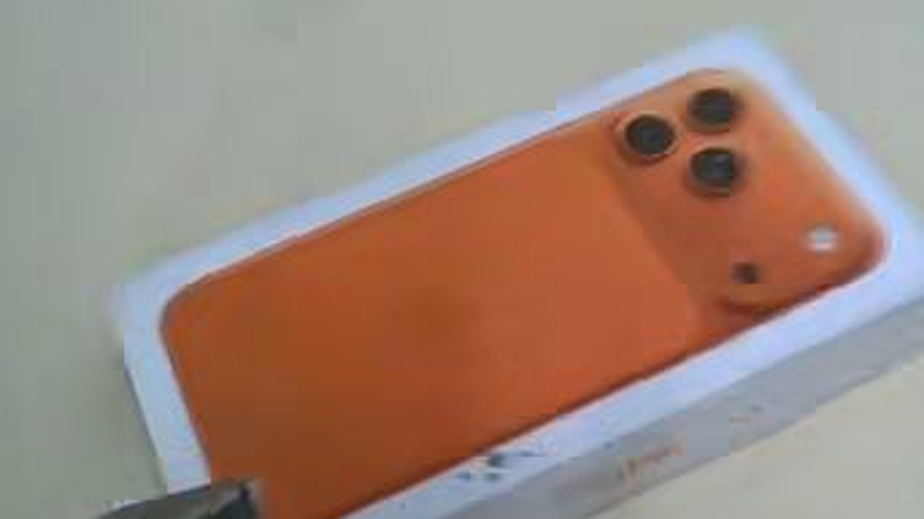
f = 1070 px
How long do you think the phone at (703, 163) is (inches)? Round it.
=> 6
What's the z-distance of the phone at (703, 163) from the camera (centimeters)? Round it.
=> 23
